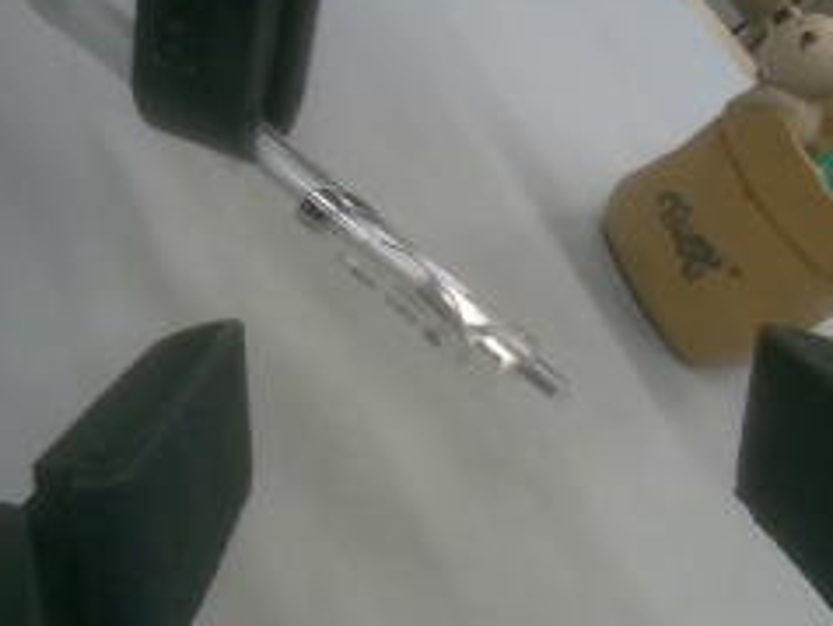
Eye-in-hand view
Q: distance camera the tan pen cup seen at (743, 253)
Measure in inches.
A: around 9.3 in
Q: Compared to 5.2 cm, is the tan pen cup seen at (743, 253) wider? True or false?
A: true
